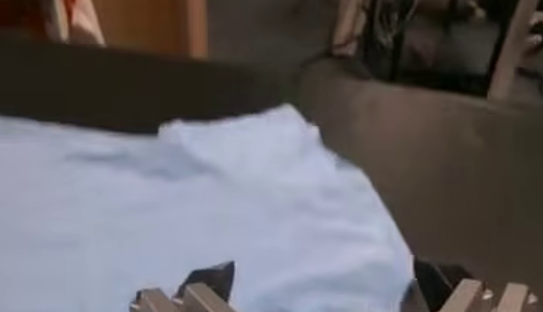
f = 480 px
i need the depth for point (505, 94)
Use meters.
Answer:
roughly 1.706 m
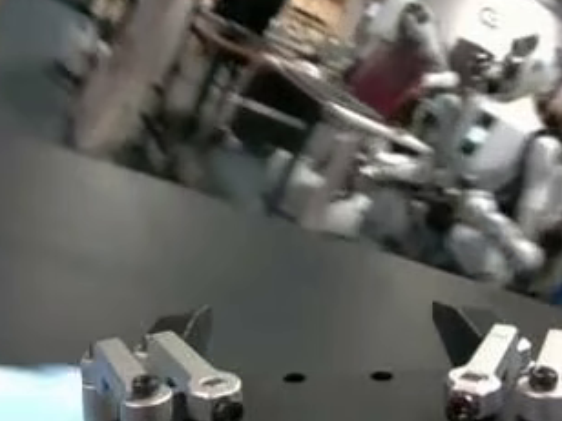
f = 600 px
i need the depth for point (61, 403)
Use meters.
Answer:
roughly 0.300 m
